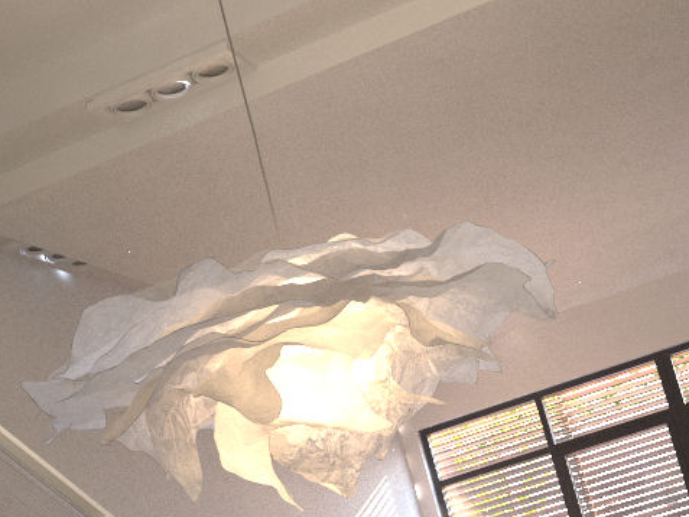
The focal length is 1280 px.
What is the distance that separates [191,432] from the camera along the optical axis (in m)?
2.71

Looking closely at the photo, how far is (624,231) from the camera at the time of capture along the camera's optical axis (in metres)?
8.80

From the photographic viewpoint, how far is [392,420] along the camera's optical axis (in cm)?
277

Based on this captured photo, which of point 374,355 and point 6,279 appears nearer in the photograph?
point 374,355

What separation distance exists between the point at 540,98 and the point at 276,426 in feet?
12.9

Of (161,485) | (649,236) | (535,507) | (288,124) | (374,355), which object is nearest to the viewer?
(374,355)

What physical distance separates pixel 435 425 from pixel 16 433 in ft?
18.8

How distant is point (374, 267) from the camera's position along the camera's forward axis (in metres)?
2.26

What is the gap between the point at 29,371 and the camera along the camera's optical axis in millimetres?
6471

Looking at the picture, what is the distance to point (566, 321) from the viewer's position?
11.0 metres

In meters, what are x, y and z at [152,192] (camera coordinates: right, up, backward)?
(-0.87, 0.29, -6.11)

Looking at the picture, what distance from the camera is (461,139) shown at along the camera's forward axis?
6425 millimetres

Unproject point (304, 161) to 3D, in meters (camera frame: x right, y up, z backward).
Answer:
(-0.18, 0.45, -6.19)

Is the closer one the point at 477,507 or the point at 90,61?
the point at 90,61

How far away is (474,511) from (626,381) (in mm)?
1774

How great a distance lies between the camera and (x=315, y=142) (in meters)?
6.02

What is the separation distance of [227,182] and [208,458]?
89.8 inches

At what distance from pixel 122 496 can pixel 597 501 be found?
525 cm

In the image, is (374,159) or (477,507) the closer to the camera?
(374,159)

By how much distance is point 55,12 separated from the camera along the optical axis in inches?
201

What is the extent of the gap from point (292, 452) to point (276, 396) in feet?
1.41

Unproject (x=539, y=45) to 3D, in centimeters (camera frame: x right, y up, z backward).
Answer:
(84, 91, -562)

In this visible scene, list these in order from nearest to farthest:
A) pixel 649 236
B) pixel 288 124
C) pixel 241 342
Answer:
pixel 241 342
pixel 288 124
pixel 649 236
